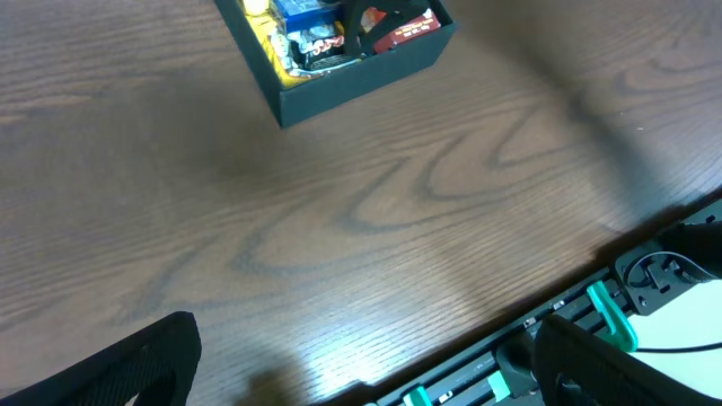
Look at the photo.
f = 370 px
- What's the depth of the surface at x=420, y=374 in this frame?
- 373 millimetres
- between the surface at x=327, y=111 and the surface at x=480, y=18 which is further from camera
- The surface at x=480, y=18
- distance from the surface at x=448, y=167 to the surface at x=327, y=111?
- 153 millimetres
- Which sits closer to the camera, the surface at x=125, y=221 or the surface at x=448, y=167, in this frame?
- The surface at x=125, y=221
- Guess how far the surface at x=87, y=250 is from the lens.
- 344 millimetres
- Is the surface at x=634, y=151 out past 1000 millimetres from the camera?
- Nope
